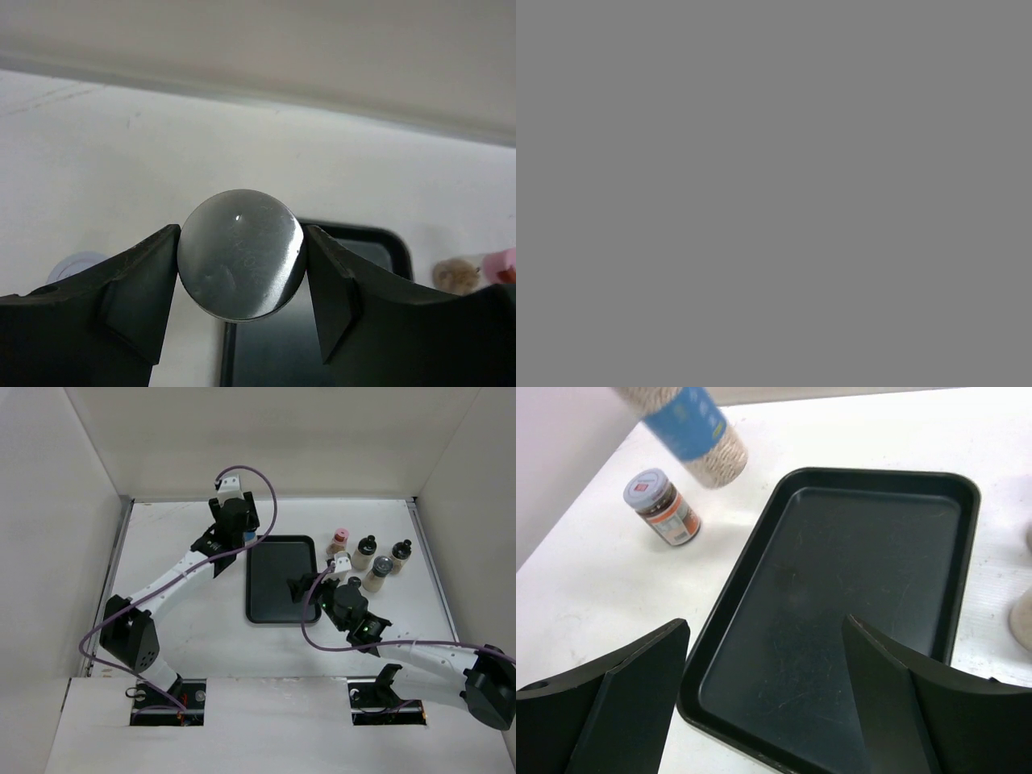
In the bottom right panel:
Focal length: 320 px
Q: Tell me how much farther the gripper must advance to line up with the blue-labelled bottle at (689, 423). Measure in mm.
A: around 177 mm
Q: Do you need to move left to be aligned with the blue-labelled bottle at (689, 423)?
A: yes
